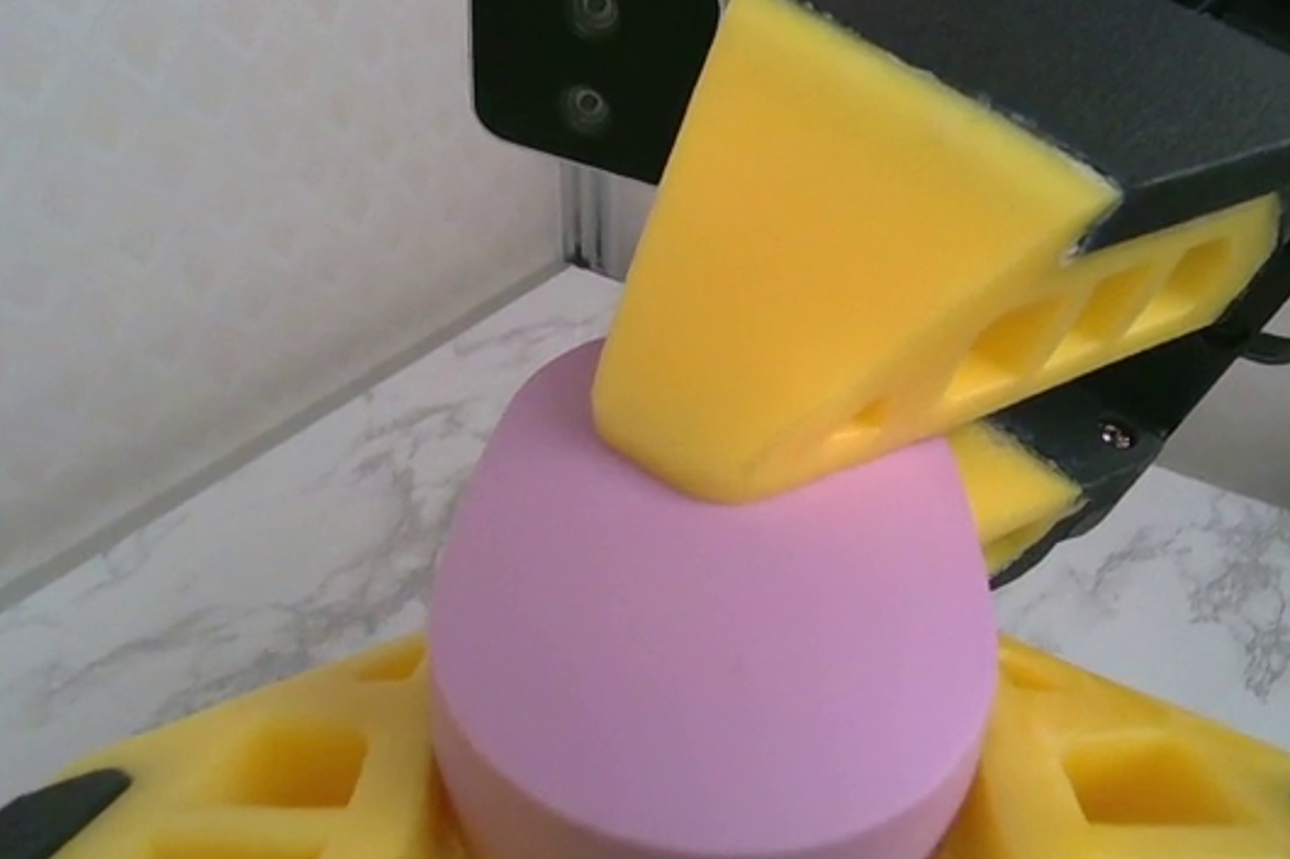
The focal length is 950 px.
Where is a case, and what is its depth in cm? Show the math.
Position in the image: (707, 658)
Edge pixels: (428, 614), (974, 769)
Size in the image = √((974 − 428)² + (769 − 614)²) = 568 px
Real size ≈ 3.6 cm
Distance = focal length × real size / size in the image = 950 × 3.6 / 568 = 6.0 cm
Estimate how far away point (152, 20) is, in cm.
51.4
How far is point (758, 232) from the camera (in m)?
0.069
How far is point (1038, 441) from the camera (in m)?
0.125
